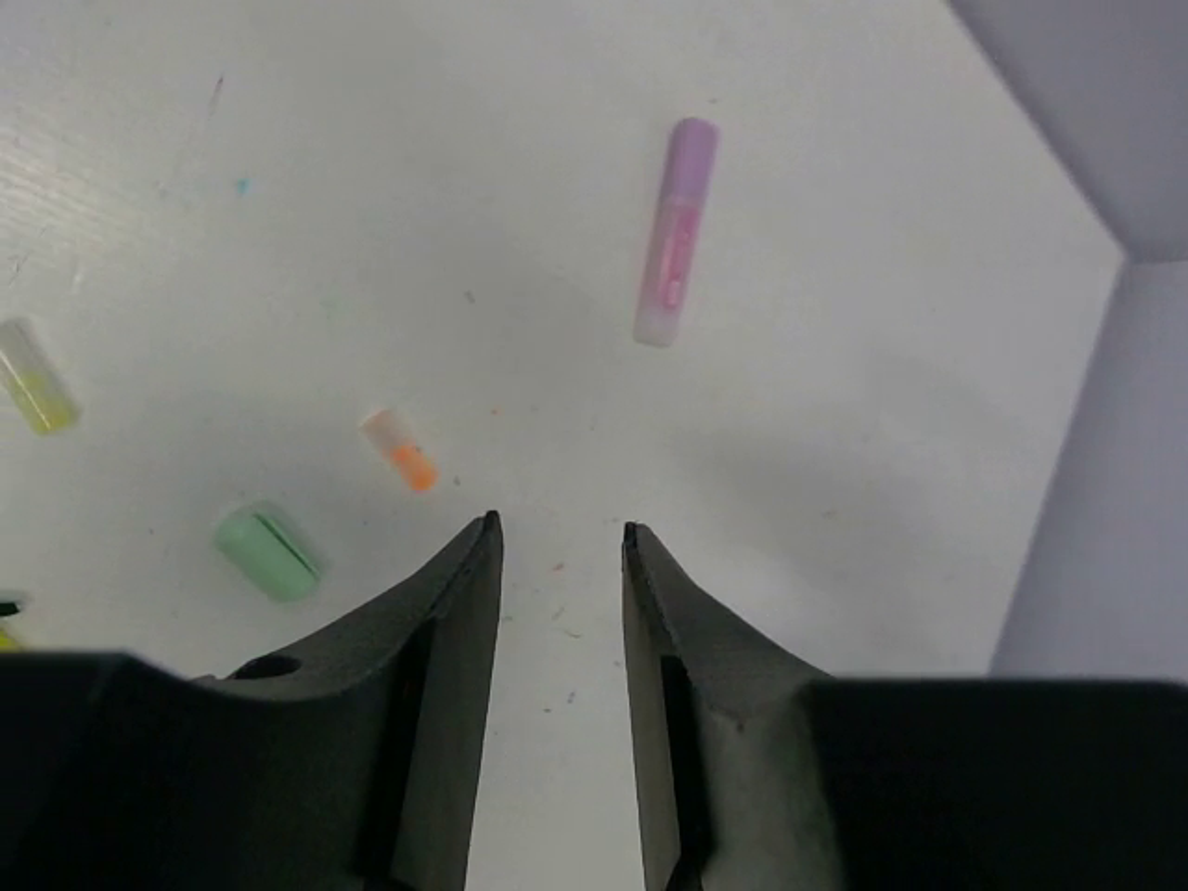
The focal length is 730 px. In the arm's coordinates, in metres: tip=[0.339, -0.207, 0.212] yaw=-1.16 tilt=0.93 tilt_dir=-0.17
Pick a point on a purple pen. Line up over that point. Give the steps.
Purple pen: at (695, 138)
Spot straight below the gripper: (306, 435)
Error right in the picture ≈ 0.193 m
Error up in the picture ≈ 0.146 m
Picture right, in the arm's axes = (cos(yaw), sin(yaw)) = (cos(-1.16), sin(-1.16)) = (0.399, -0.917)
Picture up, in the arm's axes = (-sin(yaw), cos(yaw)) = (0.917, 0.399)
Move = error right × picture right + error up × picture up = 0.193 × (0.399, -0.917) + 0.146 × (0.917, 0.399) = (0.211, -0.119) m
New position = tip + move = (0.339, -0.207) + (0.211, -0.119) = (0.550, -0.326) m
Length of the move = √(0.211² + (-0.119)²) = 0.242 m
Lined up already (within 0.02 m)? 0.242 ≥ 0.02, so no
